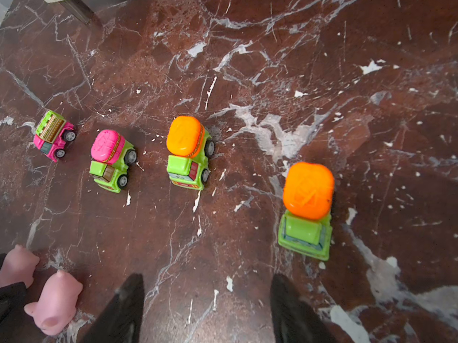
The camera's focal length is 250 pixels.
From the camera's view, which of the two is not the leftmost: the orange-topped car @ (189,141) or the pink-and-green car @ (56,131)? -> the orange-topped car
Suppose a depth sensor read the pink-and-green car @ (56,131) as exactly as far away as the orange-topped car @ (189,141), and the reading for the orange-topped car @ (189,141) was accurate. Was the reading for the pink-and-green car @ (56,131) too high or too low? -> too low
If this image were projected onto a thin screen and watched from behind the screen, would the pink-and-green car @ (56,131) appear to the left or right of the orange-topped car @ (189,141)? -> right
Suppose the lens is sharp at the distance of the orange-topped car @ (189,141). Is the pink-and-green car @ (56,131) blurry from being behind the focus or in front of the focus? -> behind the focus
